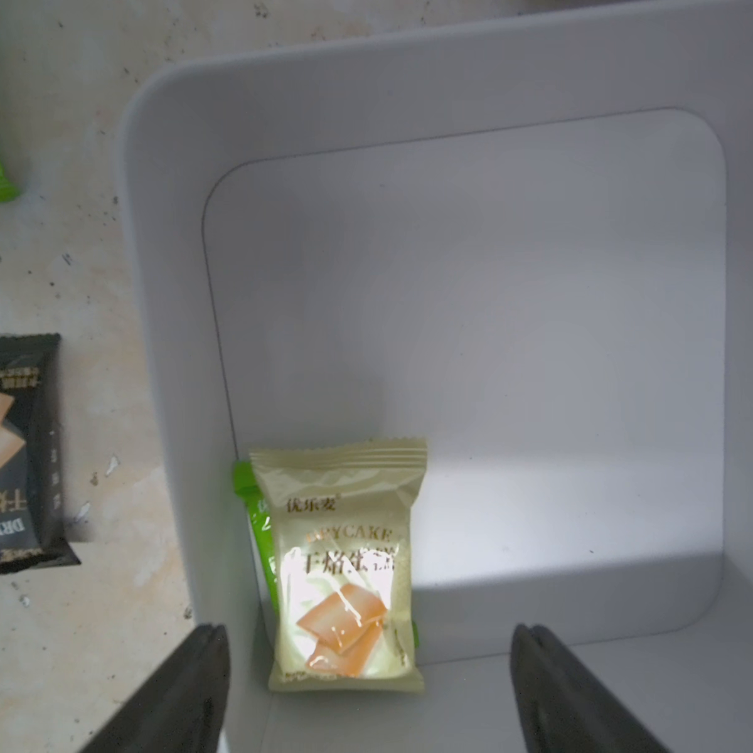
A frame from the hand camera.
<question>Are your fingers closer to the pale yellow packet at (341, 495) or the storage box at (559, 241)?</question>
<answer>pale yellow packet</answer>
